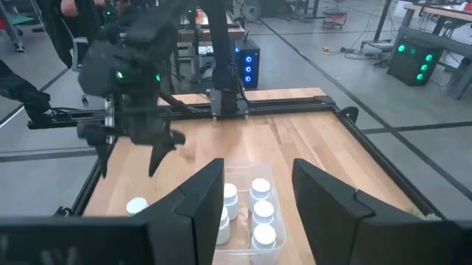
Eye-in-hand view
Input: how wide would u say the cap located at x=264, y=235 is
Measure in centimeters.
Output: roughly 3.6 cm
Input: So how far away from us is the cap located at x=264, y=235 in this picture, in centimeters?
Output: roughly 38.5 cm
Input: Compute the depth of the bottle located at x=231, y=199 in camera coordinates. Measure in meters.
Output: roughly 0.452 m
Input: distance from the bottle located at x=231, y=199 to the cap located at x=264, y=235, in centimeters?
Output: roughly 9.4 cm
